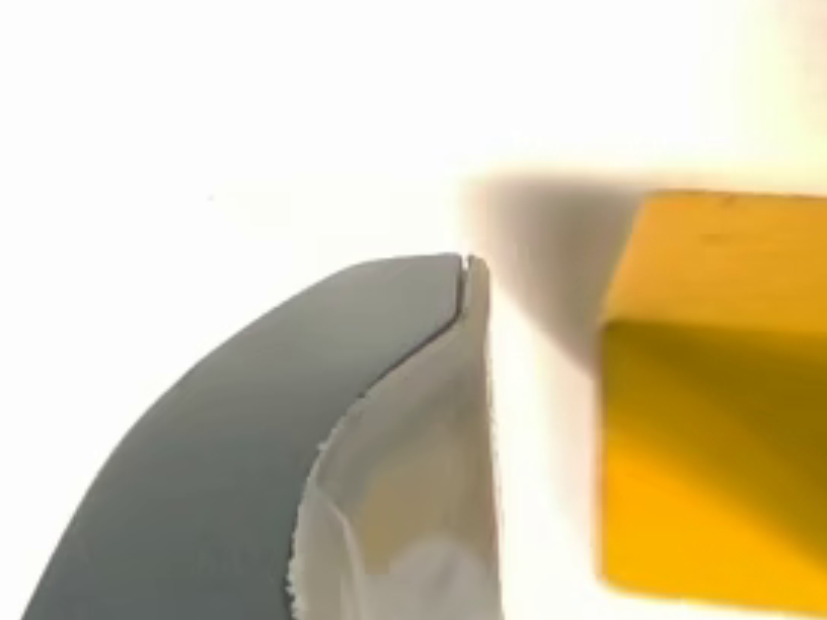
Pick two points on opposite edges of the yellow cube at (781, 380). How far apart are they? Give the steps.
True size: about 5.3 cm
Endpoints: (768, 605), (793, 198)
Size in the image = sqrt((793 - 768)^2 + (605 - 198)^2) = 408 px
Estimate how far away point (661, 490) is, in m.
0.137
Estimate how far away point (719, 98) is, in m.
0.156
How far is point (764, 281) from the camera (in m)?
0.136
